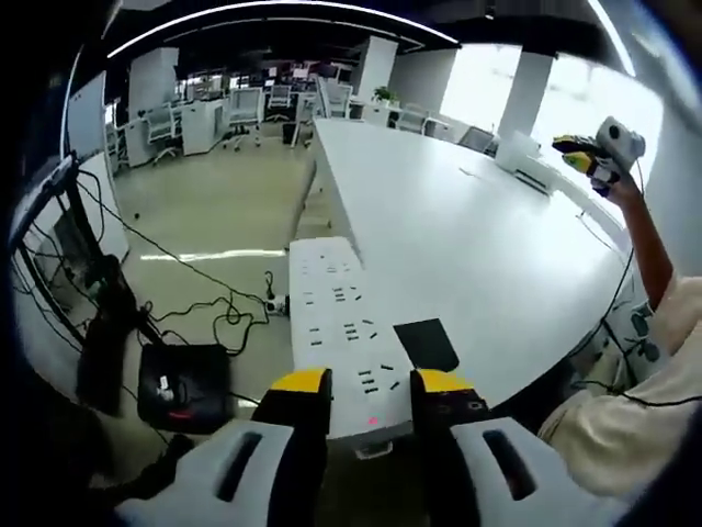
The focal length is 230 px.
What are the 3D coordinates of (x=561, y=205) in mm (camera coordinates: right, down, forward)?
(1125, -328, 952)

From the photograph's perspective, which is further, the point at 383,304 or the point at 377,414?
the point at 383,304

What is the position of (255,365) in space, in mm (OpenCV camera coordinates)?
(-462, 423, 805)

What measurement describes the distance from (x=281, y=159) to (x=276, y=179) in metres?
0.641

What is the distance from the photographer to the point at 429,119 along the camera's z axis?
9.630 feet

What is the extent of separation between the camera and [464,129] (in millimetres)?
3350

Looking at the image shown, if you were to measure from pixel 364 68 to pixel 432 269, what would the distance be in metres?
5.943

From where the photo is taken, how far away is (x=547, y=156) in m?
2.032

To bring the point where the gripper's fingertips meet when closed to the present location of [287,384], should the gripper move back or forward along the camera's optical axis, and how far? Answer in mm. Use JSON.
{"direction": "back", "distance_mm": 32}

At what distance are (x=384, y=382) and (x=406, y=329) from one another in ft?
0.267

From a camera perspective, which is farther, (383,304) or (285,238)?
(285,238)

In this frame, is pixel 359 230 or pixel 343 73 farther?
pixel 343 73

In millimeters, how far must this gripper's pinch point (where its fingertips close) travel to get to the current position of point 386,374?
20

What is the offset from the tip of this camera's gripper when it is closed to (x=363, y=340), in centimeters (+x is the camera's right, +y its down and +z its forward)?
(0.1, -0.4, 0.8)

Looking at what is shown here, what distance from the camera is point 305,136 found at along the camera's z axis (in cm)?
330.4

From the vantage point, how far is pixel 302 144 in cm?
314.6

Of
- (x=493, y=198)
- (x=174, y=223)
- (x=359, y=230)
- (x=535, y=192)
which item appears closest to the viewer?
(x=359, y=230)

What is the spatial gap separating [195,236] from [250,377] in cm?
107.1

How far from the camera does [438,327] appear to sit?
0.643ft

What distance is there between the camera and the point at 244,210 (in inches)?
62.27

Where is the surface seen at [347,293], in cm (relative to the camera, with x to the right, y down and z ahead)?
(-1.4, 2.3, 16.7)

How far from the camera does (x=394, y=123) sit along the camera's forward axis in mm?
2941

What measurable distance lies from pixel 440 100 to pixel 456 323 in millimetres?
5255

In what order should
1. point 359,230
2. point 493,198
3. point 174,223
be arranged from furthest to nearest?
point 174,223 > point 493,198 > point 359,230

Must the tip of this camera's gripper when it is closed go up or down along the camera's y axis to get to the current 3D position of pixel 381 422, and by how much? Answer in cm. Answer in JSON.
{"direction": "down", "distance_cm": 3.6}

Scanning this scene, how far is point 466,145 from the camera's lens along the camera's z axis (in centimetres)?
253.7

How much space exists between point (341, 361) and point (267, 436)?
62 millimetres
